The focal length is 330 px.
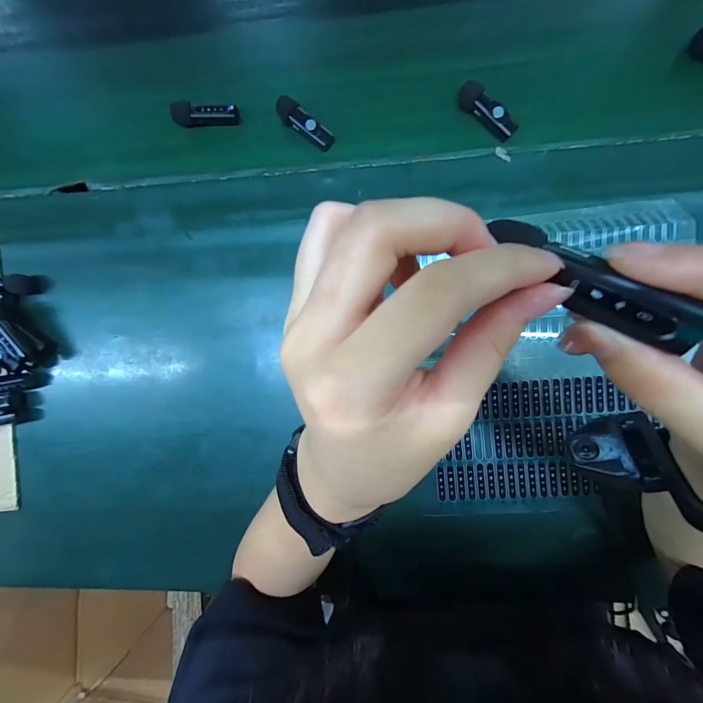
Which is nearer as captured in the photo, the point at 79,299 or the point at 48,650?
the point at 79,299

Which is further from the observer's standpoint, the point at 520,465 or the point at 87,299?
the point at 87,299

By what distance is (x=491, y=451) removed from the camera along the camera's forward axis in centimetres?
30.0

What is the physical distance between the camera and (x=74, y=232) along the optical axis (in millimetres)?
332

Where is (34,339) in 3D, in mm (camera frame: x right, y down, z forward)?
(-317, -12, 328)

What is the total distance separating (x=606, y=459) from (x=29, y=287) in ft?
1.657

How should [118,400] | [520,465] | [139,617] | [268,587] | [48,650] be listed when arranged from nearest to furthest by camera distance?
[268,587], [520,465], [118,400], [48,650], [139,617]

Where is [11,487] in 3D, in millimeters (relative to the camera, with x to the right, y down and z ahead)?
(-352, 141, 339)

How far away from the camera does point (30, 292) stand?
1.101ft

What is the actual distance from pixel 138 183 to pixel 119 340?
0.164m

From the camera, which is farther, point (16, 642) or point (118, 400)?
point (16, 642)

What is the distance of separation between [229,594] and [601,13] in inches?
38.76

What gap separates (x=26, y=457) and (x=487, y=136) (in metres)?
0.568

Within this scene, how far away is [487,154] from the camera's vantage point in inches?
11.86

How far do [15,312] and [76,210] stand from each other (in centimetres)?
12.0

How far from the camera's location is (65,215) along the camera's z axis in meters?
0.337

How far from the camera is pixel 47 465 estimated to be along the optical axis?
1.136 feet

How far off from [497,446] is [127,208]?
434 millimetres

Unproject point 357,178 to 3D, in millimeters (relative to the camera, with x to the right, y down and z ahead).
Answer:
(6, -166, 315)

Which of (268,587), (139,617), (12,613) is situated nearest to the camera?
(268,587)

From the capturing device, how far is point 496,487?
0.300m

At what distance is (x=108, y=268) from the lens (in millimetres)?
329

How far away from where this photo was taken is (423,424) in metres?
0.096
